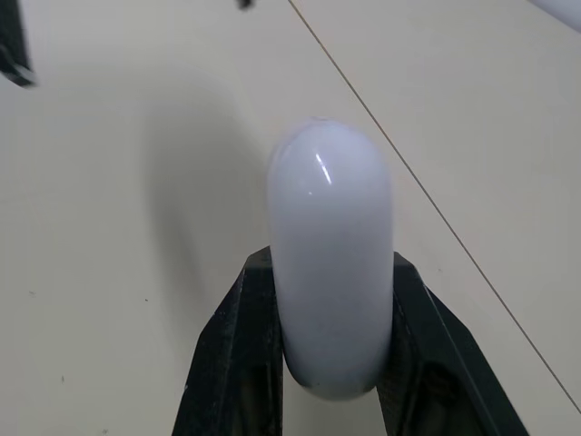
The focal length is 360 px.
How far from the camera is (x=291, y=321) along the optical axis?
63mm

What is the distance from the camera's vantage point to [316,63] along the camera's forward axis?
13.74 inches

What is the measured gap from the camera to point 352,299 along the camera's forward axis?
60 millimetres

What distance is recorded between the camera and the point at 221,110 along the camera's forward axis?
276 mm

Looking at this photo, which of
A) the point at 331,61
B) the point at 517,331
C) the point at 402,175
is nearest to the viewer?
the point at 517,331

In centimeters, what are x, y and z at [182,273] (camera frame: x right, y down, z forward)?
(-5.7, 2.8, 18.6)

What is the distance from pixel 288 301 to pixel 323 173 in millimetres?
23

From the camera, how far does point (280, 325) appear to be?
0.218ft

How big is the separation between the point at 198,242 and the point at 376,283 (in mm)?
152

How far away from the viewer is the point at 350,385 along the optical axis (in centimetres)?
6.4

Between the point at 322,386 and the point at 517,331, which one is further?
the point at 517,331

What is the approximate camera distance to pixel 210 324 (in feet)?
0.205

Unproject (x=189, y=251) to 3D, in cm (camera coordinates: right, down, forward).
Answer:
(-5.6, 1.7, 19.5)

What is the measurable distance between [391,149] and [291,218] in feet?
0.786

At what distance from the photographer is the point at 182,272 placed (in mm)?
186

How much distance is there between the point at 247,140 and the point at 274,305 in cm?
20.8

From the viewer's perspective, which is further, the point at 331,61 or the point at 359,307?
the point at 331,61

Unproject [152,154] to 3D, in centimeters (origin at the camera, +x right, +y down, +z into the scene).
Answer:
(-9.2, -4.3, 23.5)

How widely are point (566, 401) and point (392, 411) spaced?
0.170 metres

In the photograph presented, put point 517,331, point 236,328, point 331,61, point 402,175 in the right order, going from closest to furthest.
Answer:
point 236,328 → point 517,331 → point 402,175 → point 331,61

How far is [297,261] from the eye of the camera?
2.40 inches

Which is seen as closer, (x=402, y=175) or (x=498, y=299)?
(x=498, y=299)

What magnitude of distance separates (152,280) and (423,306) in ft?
0.497
